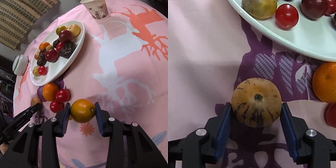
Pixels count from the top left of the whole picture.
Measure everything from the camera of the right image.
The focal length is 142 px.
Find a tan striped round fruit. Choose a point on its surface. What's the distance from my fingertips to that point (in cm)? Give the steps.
Where the fingertips would meet: at (255, 107), depth: about 13.1 cm
Tan striped round fruit: at (256, 102), depth: about 10.2 cm
Ahead = object depth - fingertip depth = 10.2 - 13.1 = -2.9 cm
Right of the fingertips: about 0.1 cm
Down from the fingertips: about -1.1 cm
Distance = sqrt(ahead^2 + right^2 + down^2) = sqrt((-2.9)^2 + 0.1^2 + (-1.1)^2) = 3.1 cm
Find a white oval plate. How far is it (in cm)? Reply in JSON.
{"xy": [313, 43], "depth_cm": 17.0}
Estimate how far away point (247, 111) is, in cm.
10.1
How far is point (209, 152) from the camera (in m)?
0.06
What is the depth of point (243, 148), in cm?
11.7
